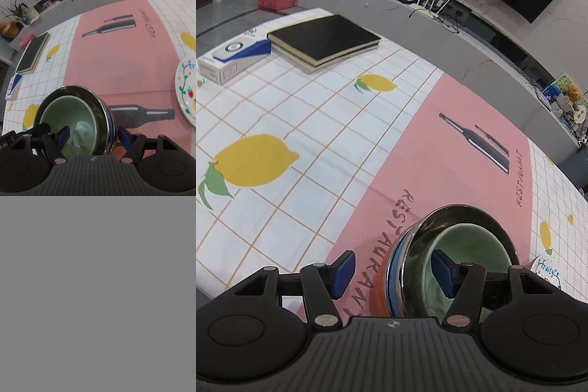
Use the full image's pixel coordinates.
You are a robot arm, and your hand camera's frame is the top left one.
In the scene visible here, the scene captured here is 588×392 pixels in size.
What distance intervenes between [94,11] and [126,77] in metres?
0.361

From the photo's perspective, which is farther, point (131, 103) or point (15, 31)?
point (15, 31)

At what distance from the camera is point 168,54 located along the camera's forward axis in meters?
0.199

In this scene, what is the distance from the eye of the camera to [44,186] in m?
0.032

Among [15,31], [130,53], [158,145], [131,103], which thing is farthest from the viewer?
[15,31]

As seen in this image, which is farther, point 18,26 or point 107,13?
point 18,26

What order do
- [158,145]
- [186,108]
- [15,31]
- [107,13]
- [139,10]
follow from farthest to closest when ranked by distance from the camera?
[15,31], [107,13], [139,10], [186,108], [158,145]

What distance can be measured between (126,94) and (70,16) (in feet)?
5.105

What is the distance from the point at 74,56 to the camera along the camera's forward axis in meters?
0.311

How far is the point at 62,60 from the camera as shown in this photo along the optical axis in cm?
33.0

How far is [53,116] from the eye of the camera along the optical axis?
0.147m

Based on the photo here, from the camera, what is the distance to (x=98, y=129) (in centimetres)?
10.8

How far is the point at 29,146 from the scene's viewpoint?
6.2 centimetres

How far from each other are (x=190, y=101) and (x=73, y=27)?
44.6 centimetres

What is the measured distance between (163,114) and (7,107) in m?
0.616

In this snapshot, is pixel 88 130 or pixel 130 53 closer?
pixel 88 130

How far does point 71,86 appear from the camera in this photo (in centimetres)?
13.4

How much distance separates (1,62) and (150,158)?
9.074ft

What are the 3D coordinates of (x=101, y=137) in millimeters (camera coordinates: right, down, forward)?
(4, 38, 107)

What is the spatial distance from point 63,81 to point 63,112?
16.8cm

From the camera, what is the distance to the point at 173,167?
0.043m

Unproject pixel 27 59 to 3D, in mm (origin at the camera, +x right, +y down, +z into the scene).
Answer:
(-312, -173, 410)

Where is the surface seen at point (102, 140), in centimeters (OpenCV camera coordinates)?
(0.5, 4.2, 10.6)
